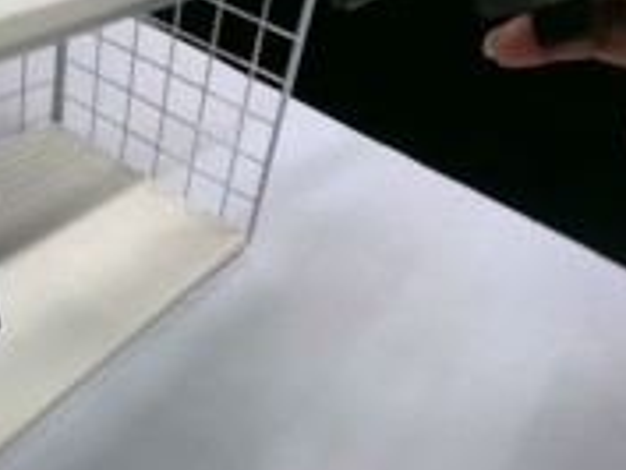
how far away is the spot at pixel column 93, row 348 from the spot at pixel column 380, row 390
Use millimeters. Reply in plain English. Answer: The distance separating the spot at pixel column 380, row 390 and the spot at pixel column 93, row 348 is roughly 144 millimeters.
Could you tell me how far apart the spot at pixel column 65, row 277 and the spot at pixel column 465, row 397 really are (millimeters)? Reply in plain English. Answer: Measured in 3D, the distance from the spot at pixel column 65, row 277 to the spot at pixel column 465, row 397 is 214 millimeters.
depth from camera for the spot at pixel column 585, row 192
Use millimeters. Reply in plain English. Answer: The spot at pixel column 585, row 192 is at a depth of 1206 millimeters.
